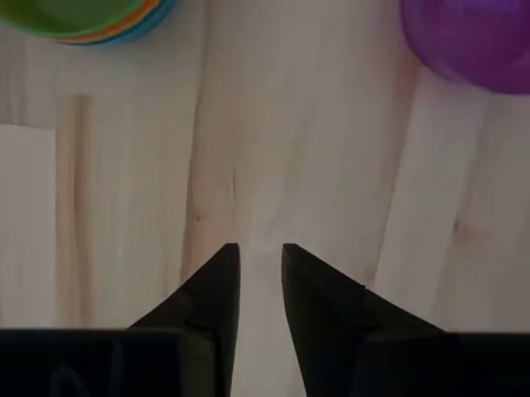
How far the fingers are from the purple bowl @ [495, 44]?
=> 21.6 centimeters
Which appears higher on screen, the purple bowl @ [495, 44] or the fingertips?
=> the purple bowl @ [495, 44]
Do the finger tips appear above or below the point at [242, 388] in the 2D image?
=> above
